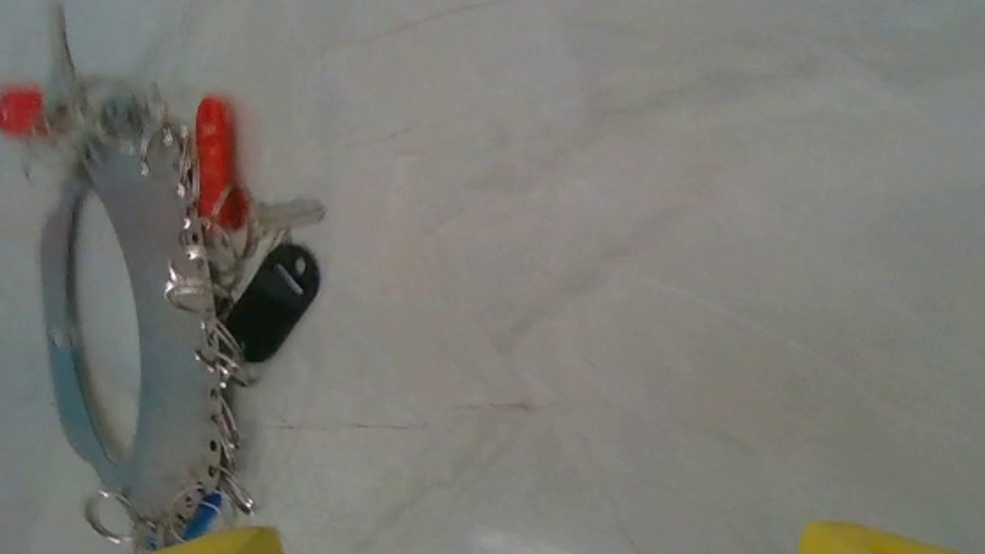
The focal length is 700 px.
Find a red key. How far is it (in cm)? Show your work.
Pixel: (223, 203)
Edges: (219, 97), (223, 226)
Span in the image = √((223 − 219)² + (226 − 97)²) = 129 px
True span ≈ 4.5 cm
Distance = focal length × true span ÷ span in the image = 700 × 4.5 ÷ 129 = 24.4 cm
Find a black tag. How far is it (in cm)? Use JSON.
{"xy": [262, 318], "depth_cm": 24.1}
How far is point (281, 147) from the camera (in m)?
0.232
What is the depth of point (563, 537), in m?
0.189
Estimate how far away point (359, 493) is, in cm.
22.7
